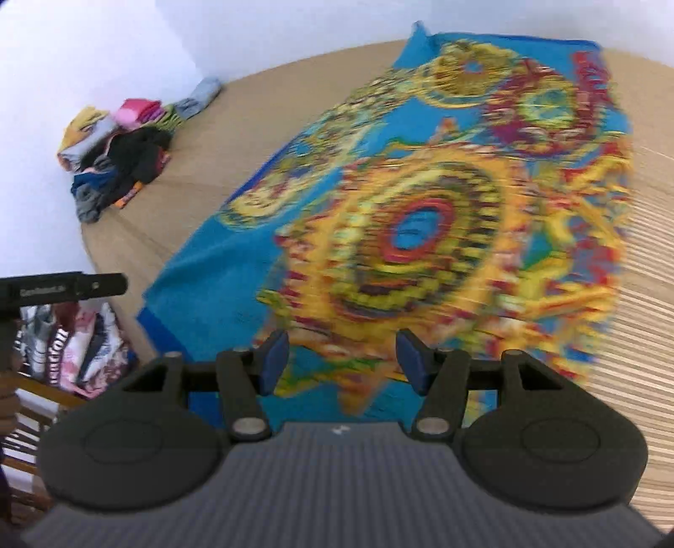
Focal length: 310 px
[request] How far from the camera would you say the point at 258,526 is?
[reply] 37 mm or so.
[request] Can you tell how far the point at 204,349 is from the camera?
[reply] Looks like 243 mm.
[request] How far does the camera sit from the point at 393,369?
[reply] About 176 mm from the camera.
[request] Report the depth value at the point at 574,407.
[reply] That's 57 mm.
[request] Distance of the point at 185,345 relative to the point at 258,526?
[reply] It's about 255 mm.
